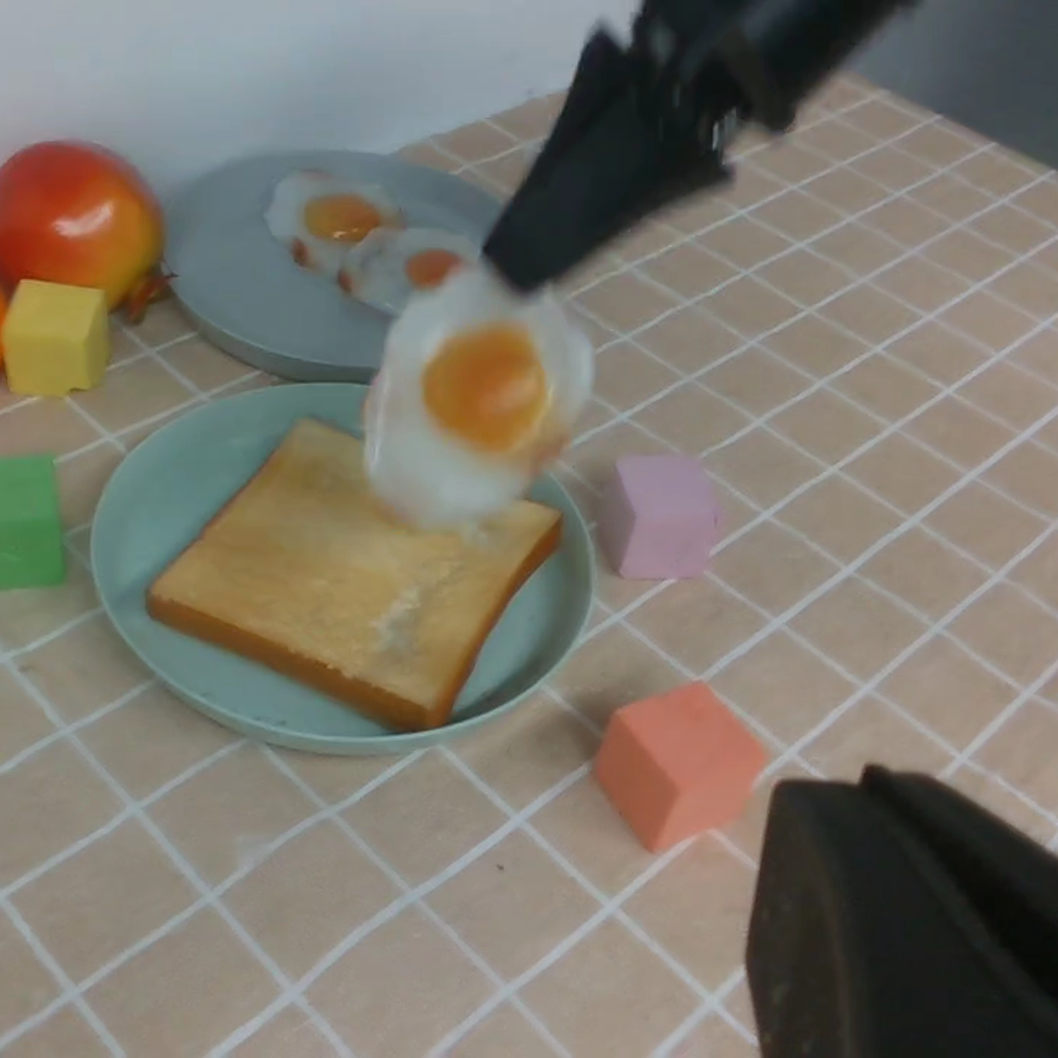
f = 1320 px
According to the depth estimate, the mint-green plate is 21.5 inches from the camera.
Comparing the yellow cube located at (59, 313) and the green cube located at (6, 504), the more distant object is the yellow cube.
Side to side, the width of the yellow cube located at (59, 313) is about 1.7 inches.
